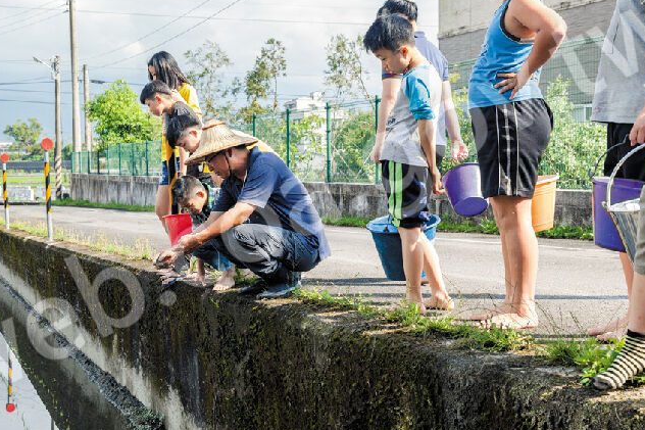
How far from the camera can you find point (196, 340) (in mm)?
4944

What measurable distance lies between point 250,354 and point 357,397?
3.47 ft

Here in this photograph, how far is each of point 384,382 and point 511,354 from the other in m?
0.49

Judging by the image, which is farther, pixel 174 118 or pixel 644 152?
pixel 174 118

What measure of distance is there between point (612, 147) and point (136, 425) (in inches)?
150

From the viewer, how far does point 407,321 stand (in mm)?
3367

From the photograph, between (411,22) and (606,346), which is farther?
(411,22)

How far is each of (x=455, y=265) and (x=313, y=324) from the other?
3930 mm

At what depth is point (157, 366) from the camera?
5857mm

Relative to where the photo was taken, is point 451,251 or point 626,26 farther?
point 451,251

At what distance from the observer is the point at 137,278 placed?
6141 millimetres

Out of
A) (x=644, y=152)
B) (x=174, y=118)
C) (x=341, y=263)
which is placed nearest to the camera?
(x=644, y=152)

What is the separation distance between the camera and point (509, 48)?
12.6ft

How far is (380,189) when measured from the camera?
45.8 feet

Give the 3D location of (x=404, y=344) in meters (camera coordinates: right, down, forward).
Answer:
(0.27, 0.43, 3.03)

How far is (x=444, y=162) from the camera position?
45.7 feet

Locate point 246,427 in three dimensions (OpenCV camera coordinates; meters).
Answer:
(-0.37, 1.03, 4.30)

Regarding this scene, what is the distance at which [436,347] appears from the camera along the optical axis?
2912 mm

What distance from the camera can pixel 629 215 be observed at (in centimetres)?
292

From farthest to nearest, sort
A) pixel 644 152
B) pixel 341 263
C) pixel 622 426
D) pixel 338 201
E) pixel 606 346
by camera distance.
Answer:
1. pixel 338 201
2. pixel 341 263
3. pixel 644 152
4. pixel 606 346
5. pixel 622 426

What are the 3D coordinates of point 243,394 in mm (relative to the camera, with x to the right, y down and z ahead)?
(-381, 865, 4290)

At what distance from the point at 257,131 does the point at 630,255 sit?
51.2 ft

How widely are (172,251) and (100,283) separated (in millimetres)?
2884
